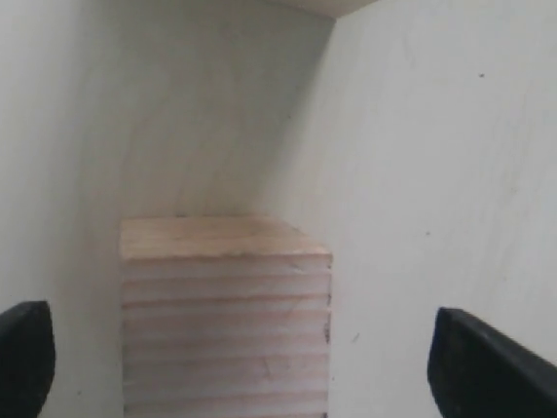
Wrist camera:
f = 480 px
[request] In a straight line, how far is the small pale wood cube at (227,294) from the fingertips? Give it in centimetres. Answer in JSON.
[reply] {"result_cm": 1.8}
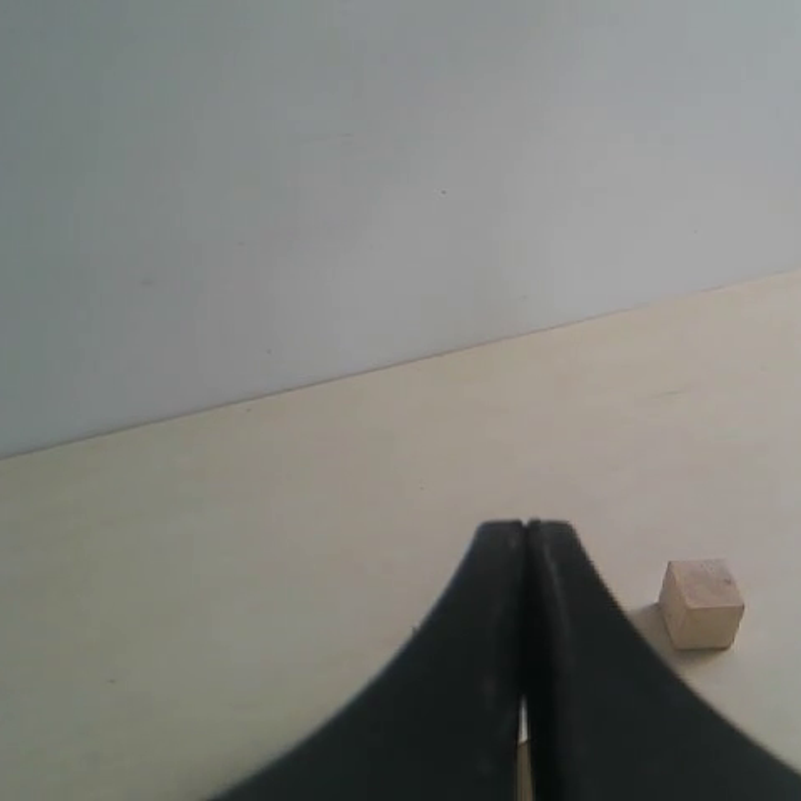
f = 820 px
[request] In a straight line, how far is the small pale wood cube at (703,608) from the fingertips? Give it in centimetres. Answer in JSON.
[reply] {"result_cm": 41.2}
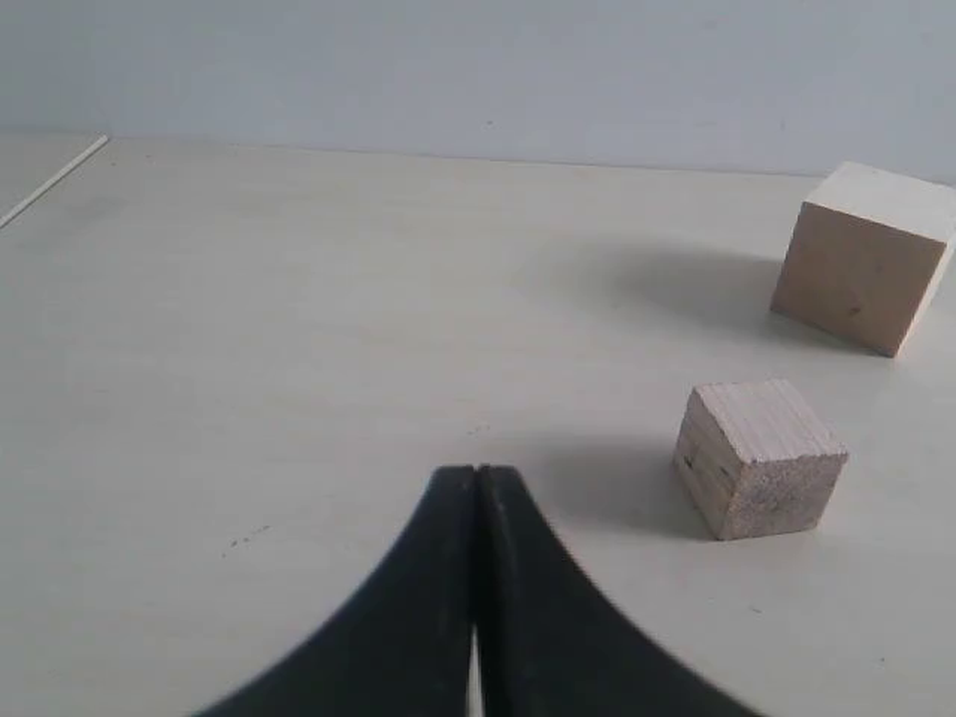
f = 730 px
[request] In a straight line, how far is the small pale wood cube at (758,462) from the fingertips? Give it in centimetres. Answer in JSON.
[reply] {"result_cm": 21.5}
